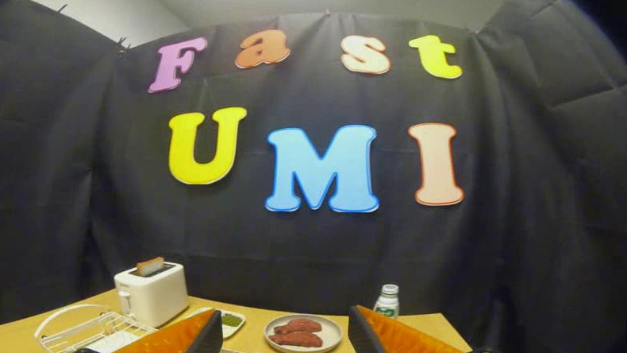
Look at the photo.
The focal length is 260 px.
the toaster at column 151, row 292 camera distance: 49.3 centimetres.
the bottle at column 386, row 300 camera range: 48.9 centimetres.
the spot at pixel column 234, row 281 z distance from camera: 76.6 centimetres.
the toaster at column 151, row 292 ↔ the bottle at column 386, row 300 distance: 57.1 centimetres.
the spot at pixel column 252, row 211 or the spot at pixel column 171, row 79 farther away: The spot at pixel column 171, row 79.
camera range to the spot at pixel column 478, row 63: 81.6 centimetres.
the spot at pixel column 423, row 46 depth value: 87.7 centimetres.
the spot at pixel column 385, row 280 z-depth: 74.0 centimetres.
